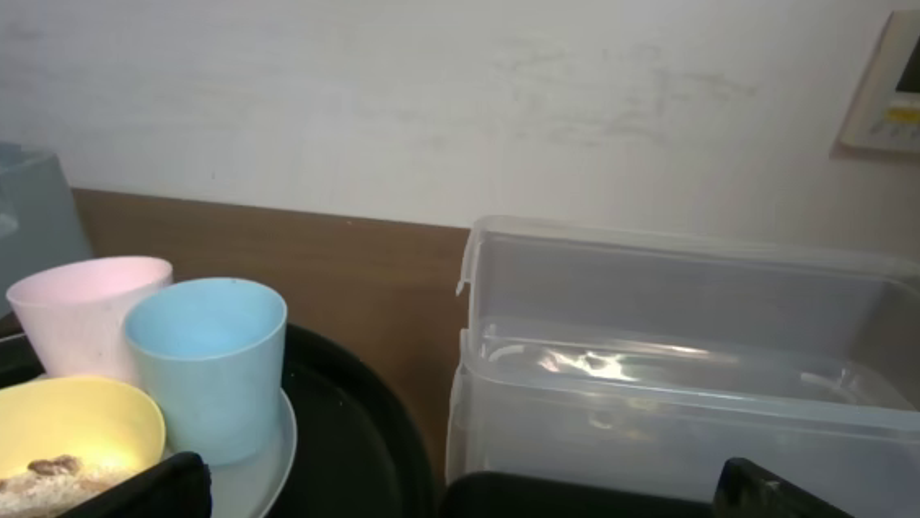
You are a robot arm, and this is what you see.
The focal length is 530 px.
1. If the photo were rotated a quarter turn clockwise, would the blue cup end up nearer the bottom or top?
Top
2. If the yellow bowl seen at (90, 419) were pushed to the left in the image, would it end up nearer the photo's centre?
No
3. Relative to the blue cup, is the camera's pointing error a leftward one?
No
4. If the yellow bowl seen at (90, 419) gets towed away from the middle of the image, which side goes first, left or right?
Left
